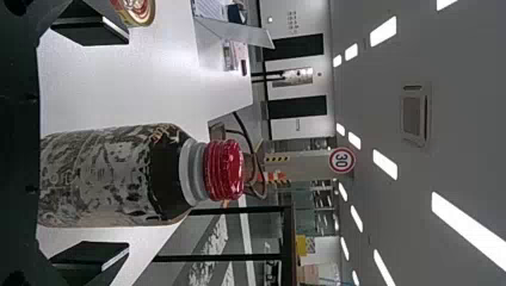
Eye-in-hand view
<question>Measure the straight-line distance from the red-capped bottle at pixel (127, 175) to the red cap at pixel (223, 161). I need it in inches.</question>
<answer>2.1 inches</answer>
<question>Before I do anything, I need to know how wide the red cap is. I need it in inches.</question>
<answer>0.9 inches</answer>
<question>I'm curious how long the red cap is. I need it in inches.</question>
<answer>1.4 inches</answer>
